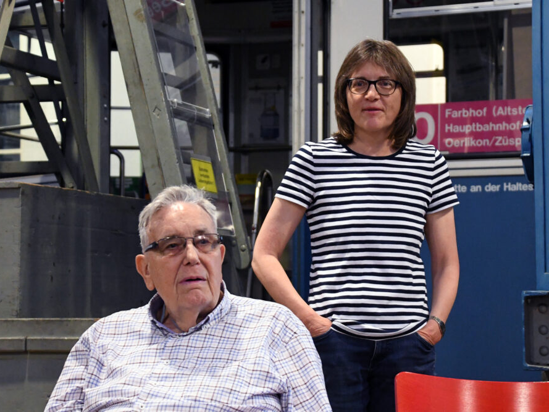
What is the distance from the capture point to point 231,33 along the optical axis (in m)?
8.53

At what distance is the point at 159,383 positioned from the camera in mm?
2463

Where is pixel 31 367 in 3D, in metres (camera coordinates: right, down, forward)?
(-0.93, 0.62, 3.57)

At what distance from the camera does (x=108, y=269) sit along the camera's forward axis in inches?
187

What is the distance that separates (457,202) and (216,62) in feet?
19.8

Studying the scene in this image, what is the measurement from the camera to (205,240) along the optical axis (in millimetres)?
2552

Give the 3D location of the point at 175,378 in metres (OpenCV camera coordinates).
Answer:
(-0.26, 0.45, 2.46)

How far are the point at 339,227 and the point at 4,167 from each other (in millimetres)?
4407

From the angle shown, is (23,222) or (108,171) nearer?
(23,222)

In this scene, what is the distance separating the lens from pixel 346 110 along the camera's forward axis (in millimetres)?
2826

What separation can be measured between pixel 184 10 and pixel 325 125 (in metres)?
1.32

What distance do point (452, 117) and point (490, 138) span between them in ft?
0.68

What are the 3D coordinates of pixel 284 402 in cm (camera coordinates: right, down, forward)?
(3, 51, 242)

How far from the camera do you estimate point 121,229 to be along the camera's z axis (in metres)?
4.94

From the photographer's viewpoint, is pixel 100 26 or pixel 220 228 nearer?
pixel 220 228

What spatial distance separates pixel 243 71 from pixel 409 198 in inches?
241

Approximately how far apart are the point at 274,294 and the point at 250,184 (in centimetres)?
584

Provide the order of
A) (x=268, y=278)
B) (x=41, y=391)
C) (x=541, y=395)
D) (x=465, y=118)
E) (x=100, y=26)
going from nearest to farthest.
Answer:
(x=541, y=395) → (x=268, y=278) → (x=41, y=391) → (x=465, y=118) → (x=100, y=26)

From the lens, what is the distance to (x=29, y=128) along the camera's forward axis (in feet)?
25.8

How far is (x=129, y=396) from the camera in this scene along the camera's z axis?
97.5 inches

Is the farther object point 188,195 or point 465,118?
point 465,118

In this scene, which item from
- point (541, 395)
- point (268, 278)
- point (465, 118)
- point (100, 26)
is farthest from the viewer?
point (100, 26)

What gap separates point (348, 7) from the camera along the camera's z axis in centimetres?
483
